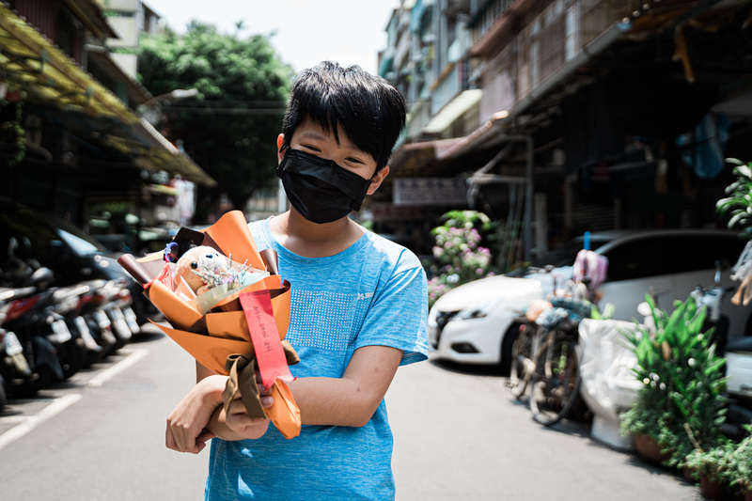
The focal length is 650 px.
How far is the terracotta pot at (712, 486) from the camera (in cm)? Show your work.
Edge pixels: (706, 476), (706, 499)
Physical span ≈ 13.7 cm
Apparent span = 499 - 476 = 23 px
Depth = focal length * physical span / apparent span = 650 * 13.7 / 23 = 387.2 cm
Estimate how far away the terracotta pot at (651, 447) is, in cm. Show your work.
Edge pixels: (634, 432), (660, 462)
Physical span ≈ 28.1 cm
Apparent span = sqrt((660 - 634)^2 + (462 - 432)^2) = 40 px
Depth = focal length * physical span / apparent span = 650 * 28.1 / 40 = 456.6 cm
